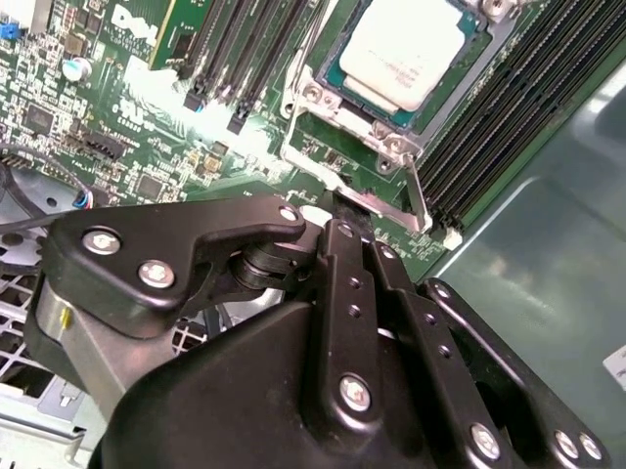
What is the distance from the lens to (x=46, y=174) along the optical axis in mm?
201

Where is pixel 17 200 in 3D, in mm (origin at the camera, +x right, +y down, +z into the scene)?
(-152, -16, 199)

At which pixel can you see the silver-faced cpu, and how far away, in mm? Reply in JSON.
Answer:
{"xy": [402, 48], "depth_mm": 163}

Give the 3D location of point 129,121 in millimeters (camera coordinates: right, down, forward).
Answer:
(-88, -54, 187)

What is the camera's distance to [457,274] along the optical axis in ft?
0.703

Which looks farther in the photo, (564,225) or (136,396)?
(564,225)

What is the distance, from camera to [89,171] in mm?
200

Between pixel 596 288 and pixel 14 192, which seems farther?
pixel 14 192

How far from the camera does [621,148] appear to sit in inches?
6.26

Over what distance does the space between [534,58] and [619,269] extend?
0.098 m

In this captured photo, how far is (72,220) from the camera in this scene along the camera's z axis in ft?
0.237

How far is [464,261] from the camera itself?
21.4cm

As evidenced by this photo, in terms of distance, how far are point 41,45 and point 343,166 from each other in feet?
0.483

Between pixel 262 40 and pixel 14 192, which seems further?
pixel 14 192

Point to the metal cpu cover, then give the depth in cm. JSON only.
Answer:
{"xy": [314, 93], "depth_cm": 17.5}

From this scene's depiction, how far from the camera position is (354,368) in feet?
0.221

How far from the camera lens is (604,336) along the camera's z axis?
13.2 centimetres

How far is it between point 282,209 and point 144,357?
61mm

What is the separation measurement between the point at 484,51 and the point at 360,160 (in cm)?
7.3

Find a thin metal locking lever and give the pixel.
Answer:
(417, 196)
